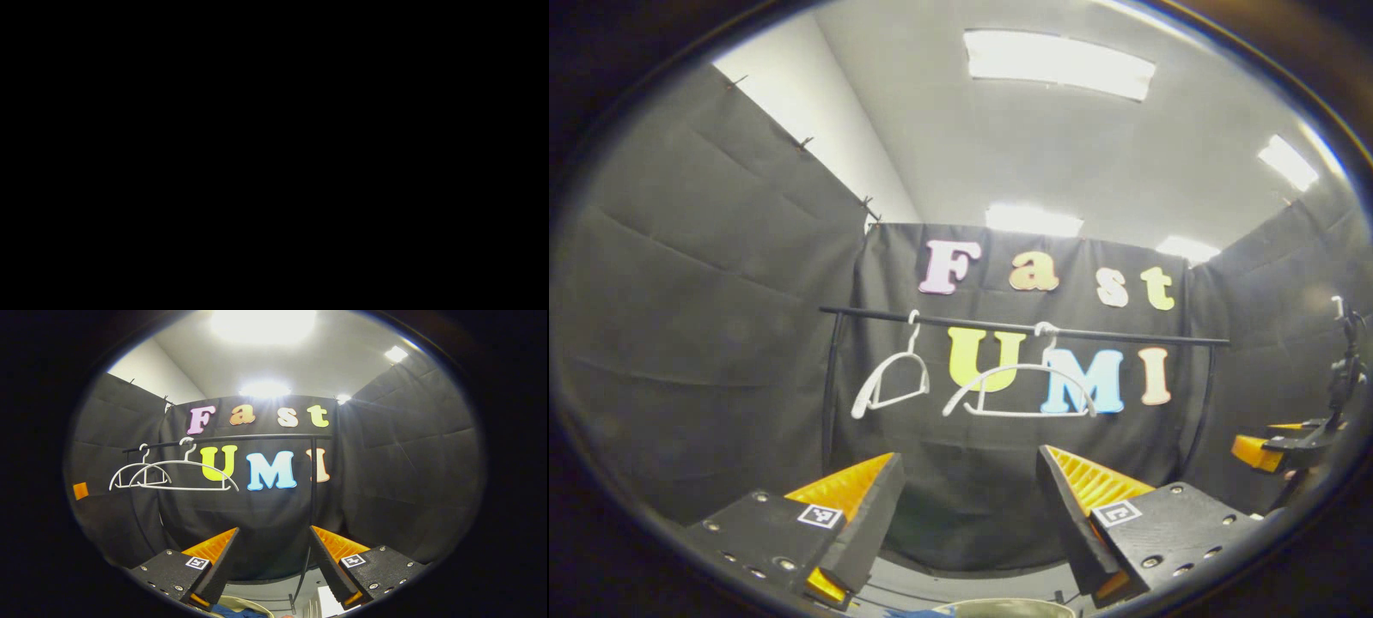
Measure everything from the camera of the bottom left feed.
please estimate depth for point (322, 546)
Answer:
Around 99 mm
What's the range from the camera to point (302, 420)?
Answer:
Around 1132 mm
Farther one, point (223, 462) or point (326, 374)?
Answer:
Point (326, 374)
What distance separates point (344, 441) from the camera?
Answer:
Around 1046 mm
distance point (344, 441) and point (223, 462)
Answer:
Around 1038 mm
